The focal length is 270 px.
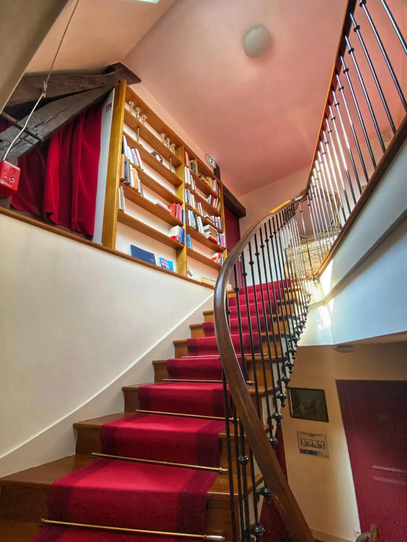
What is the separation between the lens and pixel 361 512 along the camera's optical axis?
105 inches

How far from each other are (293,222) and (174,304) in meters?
1.83

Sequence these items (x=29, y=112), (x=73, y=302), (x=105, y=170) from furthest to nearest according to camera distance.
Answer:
1. (x=105, y=170)
2. (x=29, y=112)
3. (x=73, y=302)

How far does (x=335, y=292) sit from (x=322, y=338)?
0.50 meters

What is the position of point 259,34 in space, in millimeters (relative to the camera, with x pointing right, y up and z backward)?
(607, 2601, -3003)

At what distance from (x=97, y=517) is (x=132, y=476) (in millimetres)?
184

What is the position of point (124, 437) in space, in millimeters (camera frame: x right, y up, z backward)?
(-411, -867, -1349)

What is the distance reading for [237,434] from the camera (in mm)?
963

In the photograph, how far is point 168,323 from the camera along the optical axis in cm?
243

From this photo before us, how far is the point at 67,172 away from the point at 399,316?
8.60ft

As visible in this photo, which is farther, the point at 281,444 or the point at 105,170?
the point at 281,444

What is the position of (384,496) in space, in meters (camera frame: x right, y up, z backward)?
(1.81, -2.26, -2.62)

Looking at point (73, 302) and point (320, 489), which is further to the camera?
point (320, 489)

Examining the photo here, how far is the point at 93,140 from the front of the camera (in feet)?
8.64

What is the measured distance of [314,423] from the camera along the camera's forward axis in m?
3.16

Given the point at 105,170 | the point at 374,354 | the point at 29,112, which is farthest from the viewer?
the point at 374,354

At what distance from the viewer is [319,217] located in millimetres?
2840

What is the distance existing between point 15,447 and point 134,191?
2.12m

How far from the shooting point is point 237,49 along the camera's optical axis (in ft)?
10.4

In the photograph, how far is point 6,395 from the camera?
4.17ft

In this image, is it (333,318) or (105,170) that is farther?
(105,170)

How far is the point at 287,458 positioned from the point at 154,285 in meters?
2.75

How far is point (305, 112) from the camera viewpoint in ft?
12.7
